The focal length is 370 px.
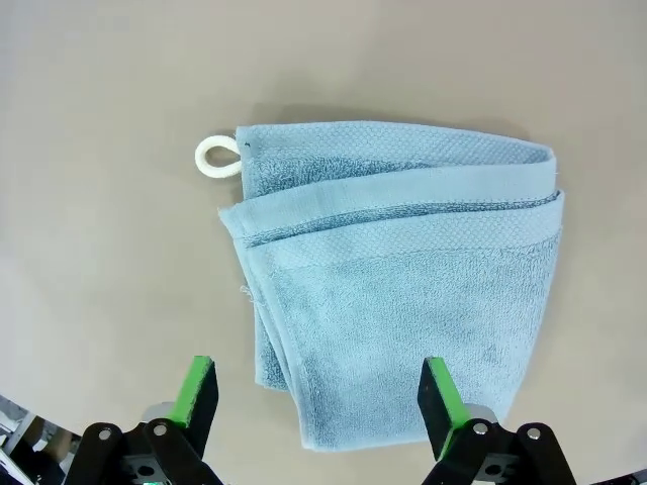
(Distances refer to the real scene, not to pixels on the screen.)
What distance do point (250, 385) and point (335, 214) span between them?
0.166 metres

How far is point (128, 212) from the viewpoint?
20.8 cm

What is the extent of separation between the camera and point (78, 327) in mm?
272

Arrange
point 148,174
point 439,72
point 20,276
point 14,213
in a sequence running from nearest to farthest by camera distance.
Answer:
point 439,72, point 148,174, point 14,213, point 20,276

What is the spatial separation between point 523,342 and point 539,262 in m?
0.057

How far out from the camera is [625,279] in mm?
187

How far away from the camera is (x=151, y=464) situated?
0.078 meters

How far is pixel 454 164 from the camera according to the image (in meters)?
0.163

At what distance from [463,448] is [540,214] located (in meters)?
0.130

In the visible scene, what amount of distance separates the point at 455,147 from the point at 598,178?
0.093 m

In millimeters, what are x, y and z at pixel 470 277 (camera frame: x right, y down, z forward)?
(77, 14, 184)

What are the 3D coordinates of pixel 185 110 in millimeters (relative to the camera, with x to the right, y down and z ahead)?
(-74, -74, 174)

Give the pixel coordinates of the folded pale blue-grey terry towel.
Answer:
(405, 282)

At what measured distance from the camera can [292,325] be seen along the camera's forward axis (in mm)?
213

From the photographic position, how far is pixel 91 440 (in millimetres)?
76

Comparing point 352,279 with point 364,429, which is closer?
point 352,279

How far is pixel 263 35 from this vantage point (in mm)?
153

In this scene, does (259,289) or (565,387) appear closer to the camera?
(259,289)
